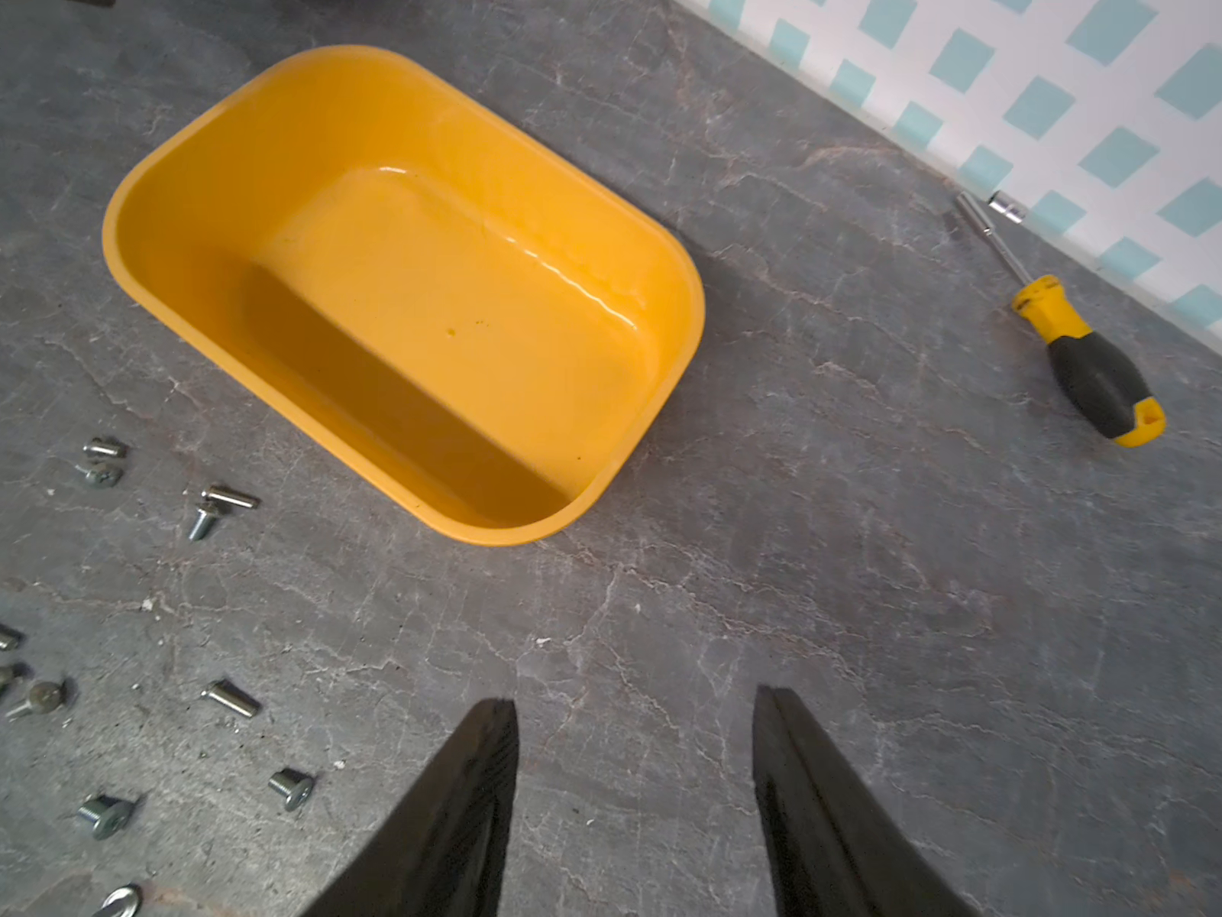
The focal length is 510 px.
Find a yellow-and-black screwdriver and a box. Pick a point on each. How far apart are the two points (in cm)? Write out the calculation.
Yellow-and-black screwdriver: at (1087, 365), depth ≈ 31.1 cm
Box: at (422, 302), depth ≈ 29.1 cm
Difference in the image plane ≈ 39.7 cm
Depth difference = 31.1 − 29.1 = 2.0 cm
Distance = √(difference in the image plane² + depth difference²) = √(39.7² + 2.0²) = 39.8 cm
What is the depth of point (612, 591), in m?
0.257
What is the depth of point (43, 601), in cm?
22.5
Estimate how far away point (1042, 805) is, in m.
0.251
